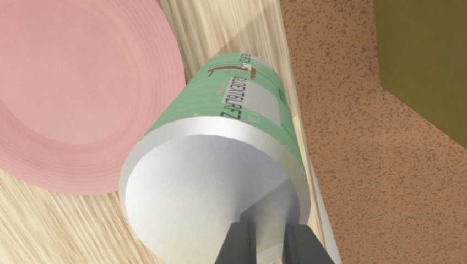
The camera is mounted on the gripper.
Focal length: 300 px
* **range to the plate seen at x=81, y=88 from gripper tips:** 176 mm
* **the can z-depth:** 92 mm
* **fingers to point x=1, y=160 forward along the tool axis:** 117 mm
